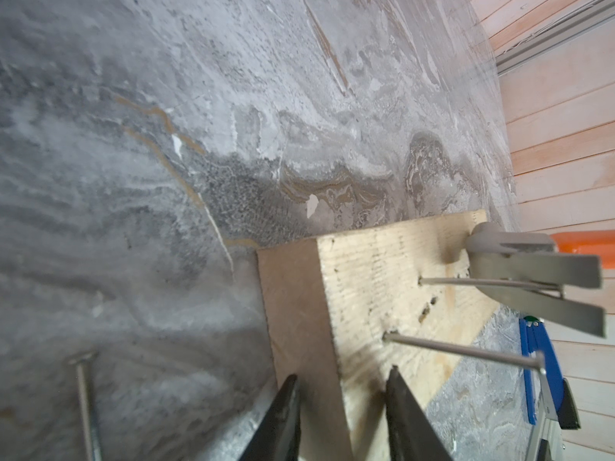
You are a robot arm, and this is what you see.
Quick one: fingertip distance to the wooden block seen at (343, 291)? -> 1.4 in
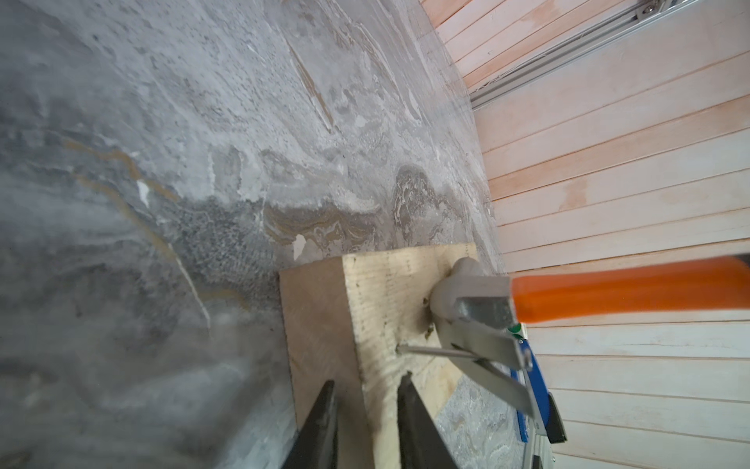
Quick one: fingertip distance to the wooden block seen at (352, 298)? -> 1.2 in
